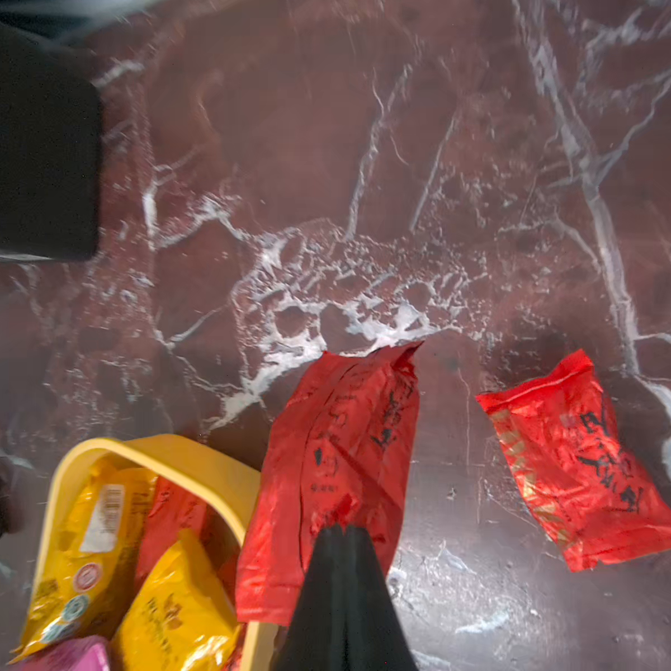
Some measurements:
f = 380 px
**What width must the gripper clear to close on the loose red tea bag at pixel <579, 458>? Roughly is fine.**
0.05 meters, roughly.

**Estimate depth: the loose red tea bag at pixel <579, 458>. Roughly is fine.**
0.17 meters from the camera.

